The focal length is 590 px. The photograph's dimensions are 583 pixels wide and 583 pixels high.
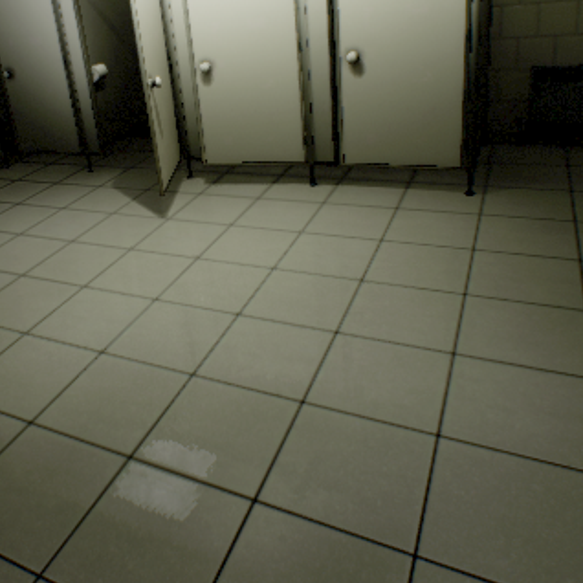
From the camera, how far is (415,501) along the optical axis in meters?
2.12

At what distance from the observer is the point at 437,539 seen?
2003 mm

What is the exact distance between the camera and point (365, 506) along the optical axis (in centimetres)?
209

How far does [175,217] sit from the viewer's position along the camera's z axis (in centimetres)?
418

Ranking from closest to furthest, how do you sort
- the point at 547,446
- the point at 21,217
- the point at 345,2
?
the point at 547,446
the point at 345,2
the point at 21,217

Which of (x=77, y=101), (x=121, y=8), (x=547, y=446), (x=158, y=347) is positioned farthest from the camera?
(x=121, y=8)

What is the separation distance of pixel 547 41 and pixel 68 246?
3.89 metres

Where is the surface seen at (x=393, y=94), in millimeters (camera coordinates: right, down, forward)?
(677, -1359, 4011)

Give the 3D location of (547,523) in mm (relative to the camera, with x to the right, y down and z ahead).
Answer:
(722, 652, 2059)

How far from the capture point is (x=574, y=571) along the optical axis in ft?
6.34

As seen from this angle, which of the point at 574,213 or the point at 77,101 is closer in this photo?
the point at 574,213

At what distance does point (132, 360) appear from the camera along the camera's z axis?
2.76 metres

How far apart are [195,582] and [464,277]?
207cm

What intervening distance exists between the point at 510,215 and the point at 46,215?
3.29m

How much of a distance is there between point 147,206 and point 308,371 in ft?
7.59

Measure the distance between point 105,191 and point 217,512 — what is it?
11.1ft

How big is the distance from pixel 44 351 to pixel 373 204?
241 cm

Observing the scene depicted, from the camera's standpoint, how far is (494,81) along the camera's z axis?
4890mm

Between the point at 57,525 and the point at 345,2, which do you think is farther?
the point at 345,2

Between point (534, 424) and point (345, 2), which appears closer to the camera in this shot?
point (534, 424)

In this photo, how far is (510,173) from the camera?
14.9ft

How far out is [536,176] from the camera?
14.6 feet

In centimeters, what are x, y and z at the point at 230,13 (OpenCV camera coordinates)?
(-43, -200, 395)
